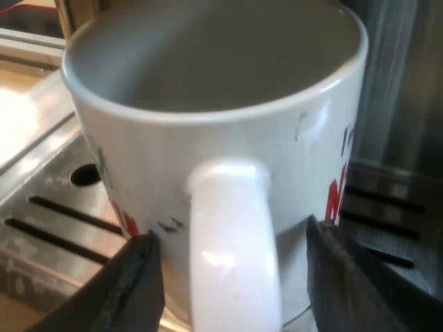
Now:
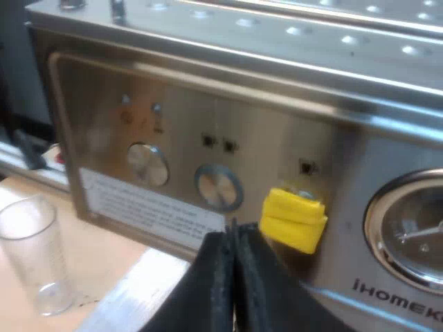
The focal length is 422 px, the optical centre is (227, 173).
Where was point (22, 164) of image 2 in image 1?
out of view
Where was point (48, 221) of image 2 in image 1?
out of view
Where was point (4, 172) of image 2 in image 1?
out of view
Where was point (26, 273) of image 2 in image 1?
out of view
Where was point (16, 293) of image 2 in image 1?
out of view
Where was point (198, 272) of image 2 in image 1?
on the gripper
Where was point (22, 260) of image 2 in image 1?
out of view
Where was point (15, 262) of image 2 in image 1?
out of view
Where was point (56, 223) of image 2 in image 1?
out of view
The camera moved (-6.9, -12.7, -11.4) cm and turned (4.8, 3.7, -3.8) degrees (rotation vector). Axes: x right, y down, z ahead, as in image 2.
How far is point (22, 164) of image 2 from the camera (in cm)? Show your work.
Match in image 1: out of view, so can't triangulate
Depth ≈ 56.8 cm
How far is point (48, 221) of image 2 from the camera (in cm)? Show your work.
Match in image 1: out of view, so can't triangulate
Depth ≈ 38.8 cm
